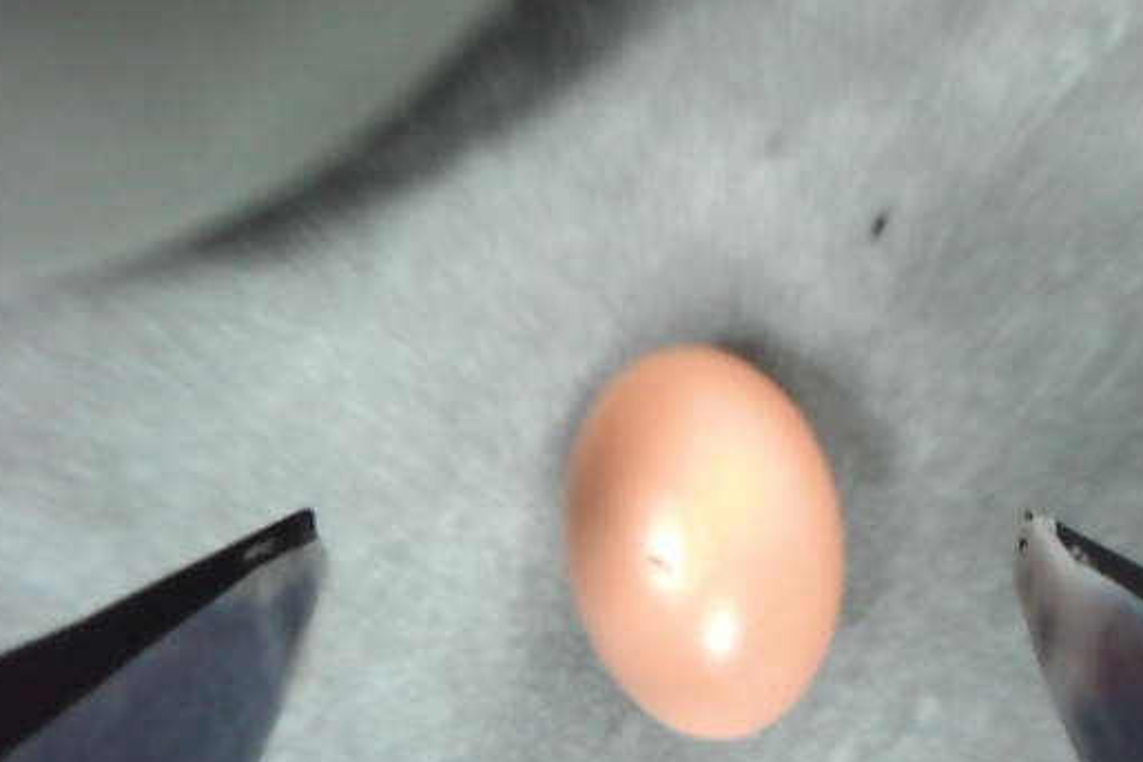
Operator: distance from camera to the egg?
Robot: 14.9 cm
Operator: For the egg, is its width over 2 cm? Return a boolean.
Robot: True
